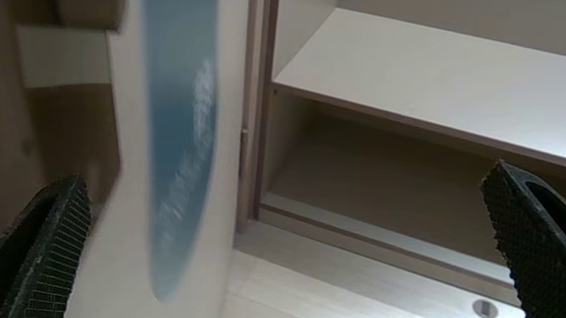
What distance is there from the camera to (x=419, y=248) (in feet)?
4.282

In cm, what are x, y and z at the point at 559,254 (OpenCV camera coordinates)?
(5.0, 1.8, 10.3)

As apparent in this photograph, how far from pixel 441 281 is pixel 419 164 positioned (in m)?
0.370

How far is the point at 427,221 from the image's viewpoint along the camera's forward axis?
1.399 m

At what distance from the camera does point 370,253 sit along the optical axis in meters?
1.373

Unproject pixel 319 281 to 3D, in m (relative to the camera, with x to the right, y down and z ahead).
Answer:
(0.080, 0.288, 1.282)

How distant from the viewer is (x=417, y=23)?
4.641ft

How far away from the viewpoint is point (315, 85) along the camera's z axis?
1198mm

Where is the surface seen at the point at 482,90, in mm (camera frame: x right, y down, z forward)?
(406, -139, 1199)

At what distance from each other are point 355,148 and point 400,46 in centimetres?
37.6

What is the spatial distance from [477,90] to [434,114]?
13.2 cm

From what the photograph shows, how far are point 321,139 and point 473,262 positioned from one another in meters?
0.567

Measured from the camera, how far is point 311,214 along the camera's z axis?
1395 millimetres

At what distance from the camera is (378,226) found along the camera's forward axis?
4.527 feet

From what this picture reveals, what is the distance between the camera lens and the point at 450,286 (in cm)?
131.6

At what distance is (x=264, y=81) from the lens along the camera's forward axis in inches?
45.27
